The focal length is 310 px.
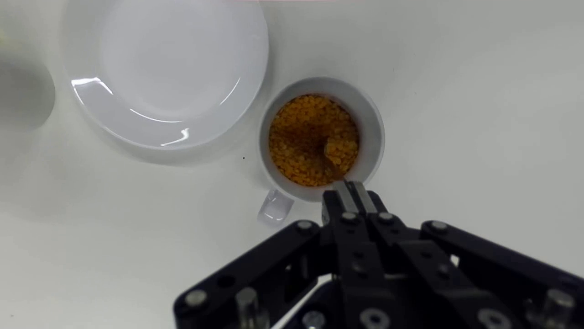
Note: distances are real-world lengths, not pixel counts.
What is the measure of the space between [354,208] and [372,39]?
0.228 m

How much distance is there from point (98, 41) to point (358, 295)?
32.9cm

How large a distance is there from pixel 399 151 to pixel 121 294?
12.43 inches

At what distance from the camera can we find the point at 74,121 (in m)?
0.304

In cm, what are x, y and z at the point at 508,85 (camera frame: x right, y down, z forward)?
(21.8, -7.8, 30.8)

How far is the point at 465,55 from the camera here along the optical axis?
12.03 inches

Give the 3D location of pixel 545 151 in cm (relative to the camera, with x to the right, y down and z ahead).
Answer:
(25.9, -1.3, 31.4)

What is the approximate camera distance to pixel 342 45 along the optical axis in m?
0.303

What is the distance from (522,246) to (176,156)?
36.3 centimetres

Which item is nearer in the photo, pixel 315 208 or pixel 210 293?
pixel 210 293

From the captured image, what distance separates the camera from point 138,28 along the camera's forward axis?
29.6 centimetres

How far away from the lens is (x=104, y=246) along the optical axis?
0.314 m

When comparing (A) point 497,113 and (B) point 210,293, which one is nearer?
(B) point 210,293

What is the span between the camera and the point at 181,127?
0.989ft

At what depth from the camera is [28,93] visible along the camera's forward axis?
273mm

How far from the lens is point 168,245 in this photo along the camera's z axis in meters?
0.315

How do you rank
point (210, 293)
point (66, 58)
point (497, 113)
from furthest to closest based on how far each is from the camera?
point (497, 113) → point (66, 58) → point (210, 293)

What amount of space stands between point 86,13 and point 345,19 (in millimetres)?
241

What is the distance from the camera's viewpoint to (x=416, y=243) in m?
0.101

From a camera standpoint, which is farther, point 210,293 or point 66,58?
point 66,58

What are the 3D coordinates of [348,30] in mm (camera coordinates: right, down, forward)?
(59, -129, 302)

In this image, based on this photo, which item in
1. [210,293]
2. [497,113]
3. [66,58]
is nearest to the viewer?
[210,293]

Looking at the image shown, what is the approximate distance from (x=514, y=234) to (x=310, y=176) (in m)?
0.249
